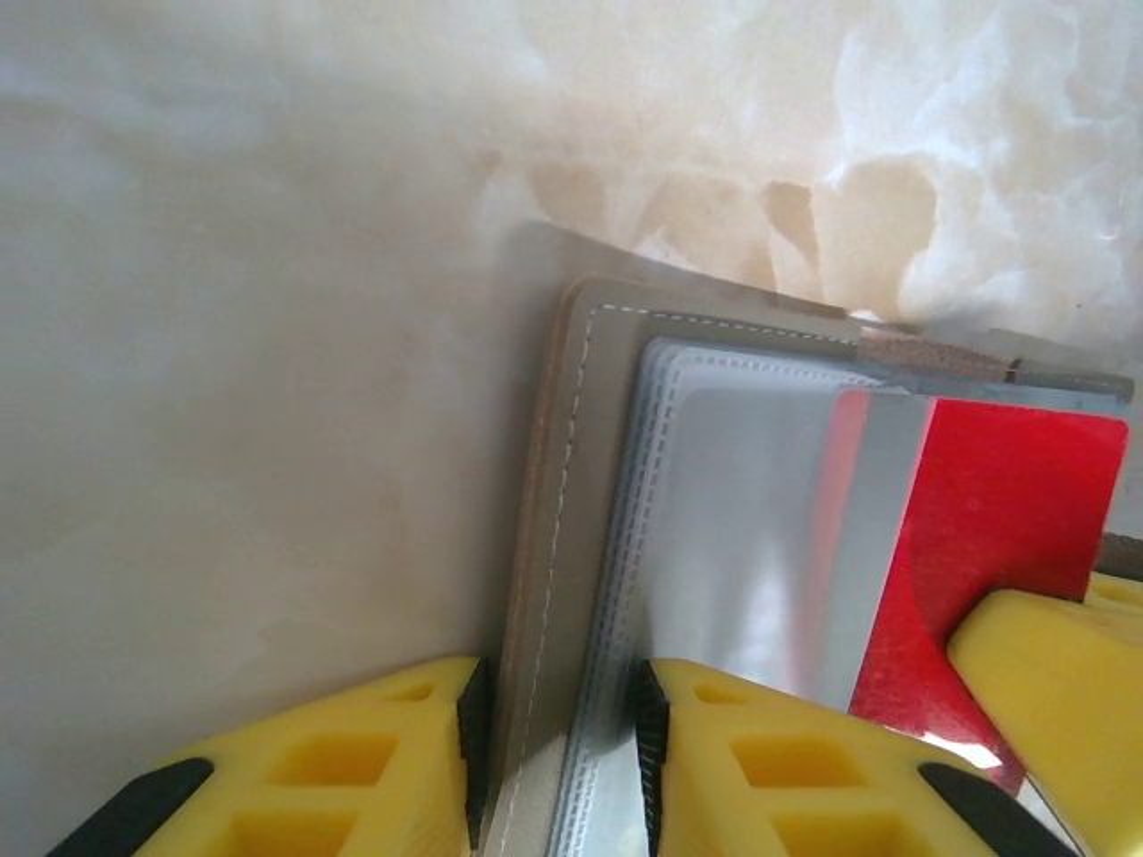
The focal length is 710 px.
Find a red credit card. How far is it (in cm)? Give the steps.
Position in the image: (1009, 527)
Opposite edges: (896, 546), (1081, 595)
Span in the image = √((1081 - 896)² + (595 - 546)²) = 191 px
True span ≈ 3.3 cm
Depth = focal length × true span / span in the image = 710 × 3.3 / 191 = 12.3 cm
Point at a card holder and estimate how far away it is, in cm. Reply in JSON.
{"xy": [590, 536], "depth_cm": 8.7}
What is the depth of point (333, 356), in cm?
7.3
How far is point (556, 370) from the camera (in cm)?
8.3
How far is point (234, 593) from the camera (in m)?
0.074
